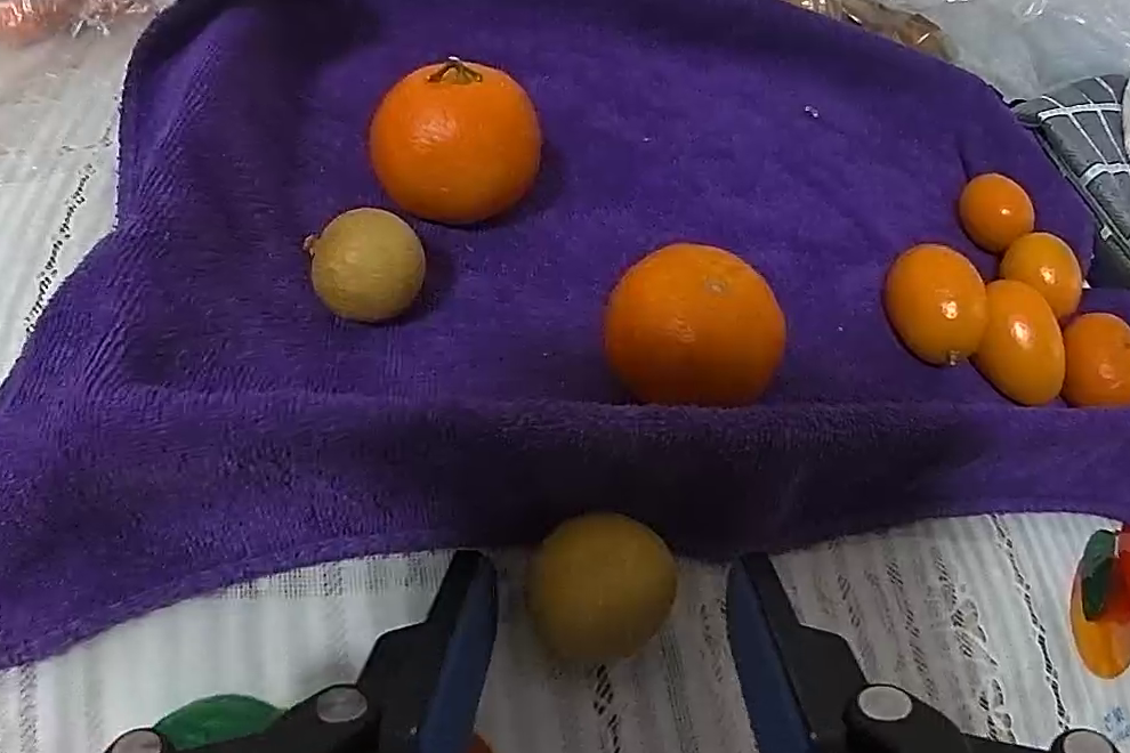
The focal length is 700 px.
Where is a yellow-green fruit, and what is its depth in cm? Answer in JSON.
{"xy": [600, 586], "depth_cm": 11.1}
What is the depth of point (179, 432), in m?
0.09
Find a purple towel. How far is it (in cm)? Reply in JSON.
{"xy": [257, 399], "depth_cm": 9.5}
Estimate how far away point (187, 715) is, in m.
0.10
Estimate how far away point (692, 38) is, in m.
0.26
